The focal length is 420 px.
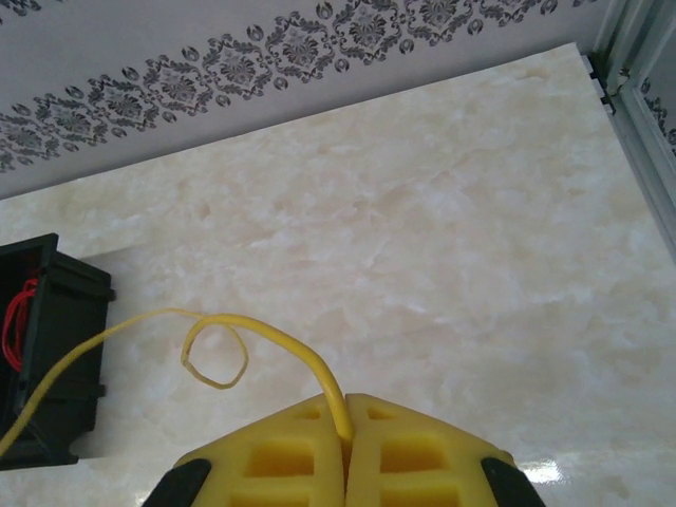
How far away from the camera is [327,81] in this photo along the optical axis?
1.292 ft

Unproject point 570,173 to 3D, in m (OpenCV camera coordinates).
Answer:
(0.186, -0.068, 0.330)

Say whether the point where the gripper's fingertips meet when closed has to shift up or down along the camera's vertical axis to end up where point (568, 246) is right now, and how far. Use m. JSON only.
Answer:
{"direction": "up", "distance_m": 0.044}

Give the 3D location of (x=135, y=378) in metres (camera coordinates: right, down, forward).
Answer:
(-0.179, 0.107, 0.365)

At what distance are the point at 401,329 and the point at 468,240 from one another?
8.9 cm

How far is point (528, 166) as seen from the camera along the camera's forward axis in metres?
0.342

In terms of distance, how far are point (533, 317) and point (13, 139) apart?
0.516 metres

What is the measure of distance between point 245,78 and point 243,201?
0.370 ft

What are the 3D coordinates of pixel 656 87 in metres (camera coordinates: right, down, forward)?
(0.274, -0.147, 0.354)

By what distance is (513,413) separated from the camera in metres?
0.281

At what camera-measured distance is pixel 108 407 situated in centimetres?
36.2

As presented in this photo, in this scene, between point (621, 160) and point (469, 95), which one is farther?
point (469, 95)

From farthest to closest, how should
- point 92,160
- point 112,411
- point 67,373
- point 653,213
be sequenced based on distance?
point 92,160, point 112,411, point 67,373, point 653,213

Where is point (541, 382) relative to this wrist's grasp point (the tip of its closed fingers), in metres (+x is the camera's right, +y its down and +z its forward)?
(0.139, 0.051, 0.190)

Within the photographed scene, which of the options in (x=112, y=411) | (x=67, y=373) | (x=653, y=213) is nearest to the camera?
(x=653, y=213)

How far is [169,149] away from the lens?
0.454 meters

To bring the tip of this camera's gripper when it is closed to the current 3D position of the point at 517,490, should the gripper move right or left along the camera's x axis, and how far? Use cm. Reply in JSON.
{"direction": "right", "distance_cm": 2.4}

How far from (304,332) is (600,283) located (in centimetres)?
22.4

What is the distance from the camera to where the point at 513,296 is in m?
0.308

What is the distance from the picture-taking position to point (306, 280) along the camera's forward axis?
1.169 ft

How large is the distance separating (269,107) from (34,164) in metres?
0.275

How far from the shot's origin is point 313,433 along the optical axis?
72mm

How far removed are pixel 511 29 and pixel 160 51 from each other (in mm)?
303

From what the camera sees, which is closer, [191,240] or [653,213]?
[653,213]

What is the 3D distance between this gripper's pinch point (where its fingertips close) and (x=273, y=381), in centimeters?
25.3

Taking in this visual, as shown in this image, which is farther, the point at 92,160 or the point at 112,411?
the point at 92,160

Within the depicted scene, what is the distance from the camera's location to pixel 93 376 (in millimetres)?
366
